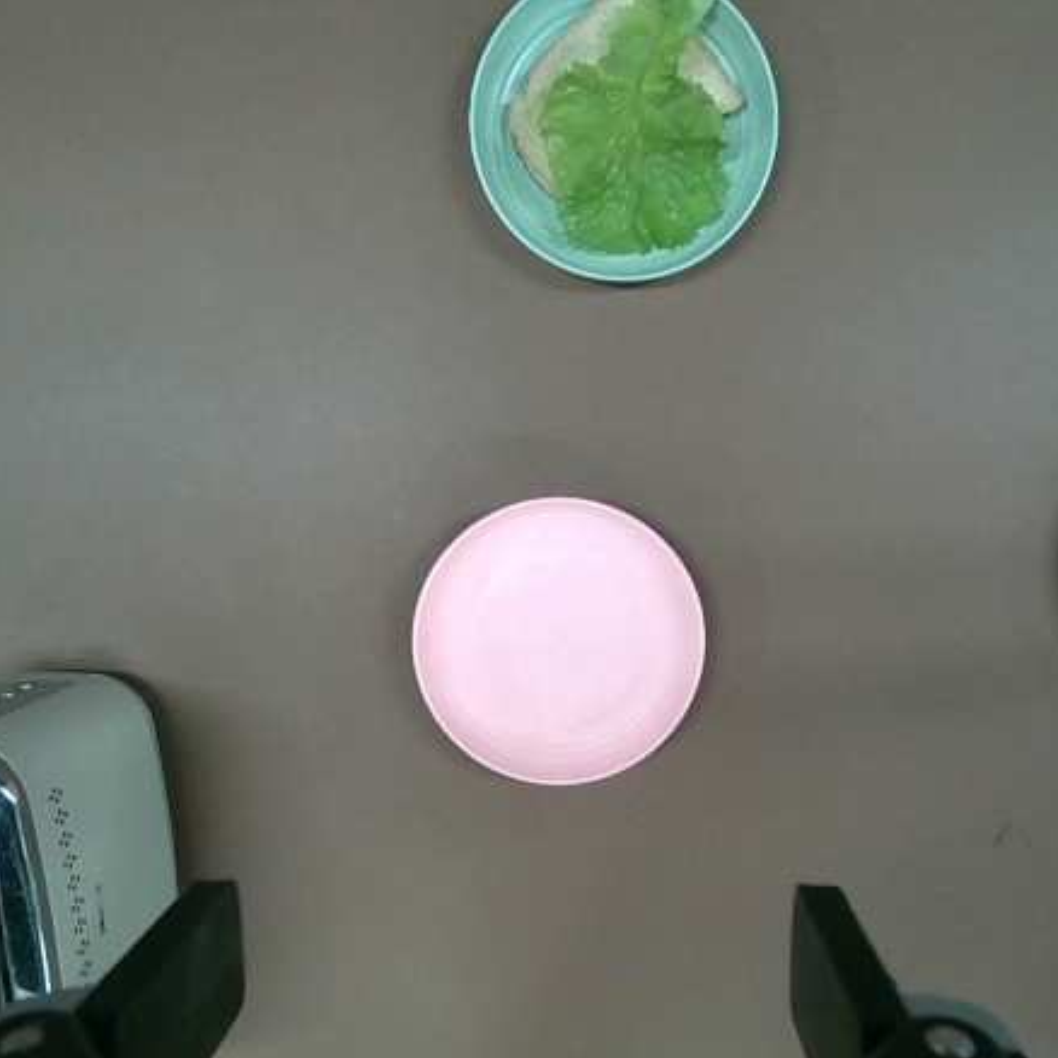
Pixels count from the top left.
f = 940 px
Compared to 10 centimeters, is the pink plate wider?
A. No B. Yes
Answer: B
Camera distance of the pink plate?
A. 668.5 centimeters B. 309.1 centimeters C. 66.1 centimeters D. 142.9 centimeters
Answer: C
